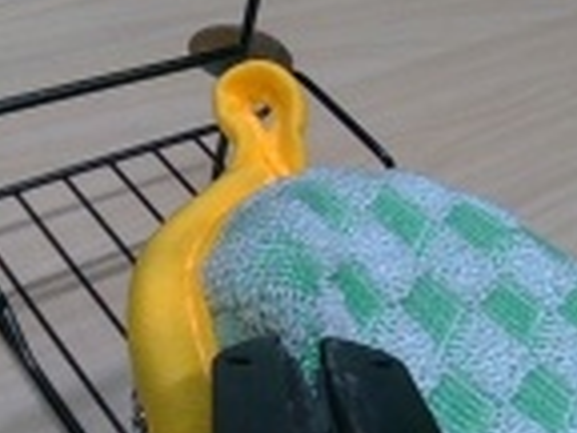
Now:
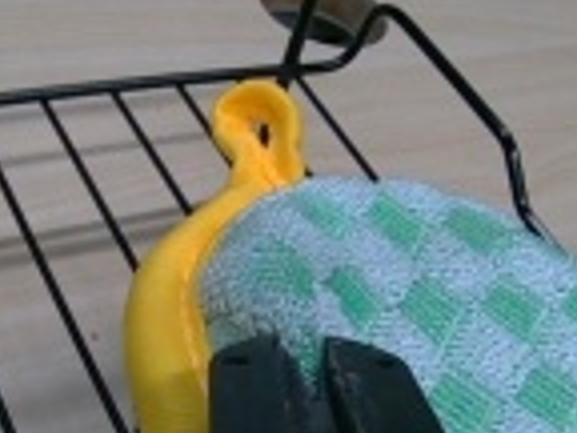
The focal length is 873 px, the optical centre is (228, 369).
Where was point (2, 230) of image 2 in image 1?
[54, 266]
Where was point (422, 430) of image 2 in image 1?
on the gripper
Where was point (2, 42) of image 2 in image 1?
[7, 125]
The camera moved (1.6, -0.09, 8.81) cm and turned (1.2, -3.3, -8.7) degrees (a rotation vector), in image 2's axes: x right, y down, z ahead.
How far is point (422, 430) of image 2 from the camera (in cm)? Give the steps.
In image 1: it moves with the camera, so can't triangulate
Depth by eye ≈ 9.0 cm
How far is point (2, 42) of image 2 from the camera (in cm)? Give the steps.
In image 1: (7, 125)
Lens distortion: small
Without the rotation = (7, 125) rotated by (-1.2, 3.3, 8.7) degrees = (98, 121)
Disparity in x = 98 - 2 = 96 px
Pixels from centre = 98 - 228 = -130 px
Depth = (focal length · move right - pixels from centre · move ahead) / disparity = (873 · 1.6 - (-130) · 8.81) / 96 = (1396.8 - (-1145.3)) / 96 = 2542.1 / 96 = 26.5 cm
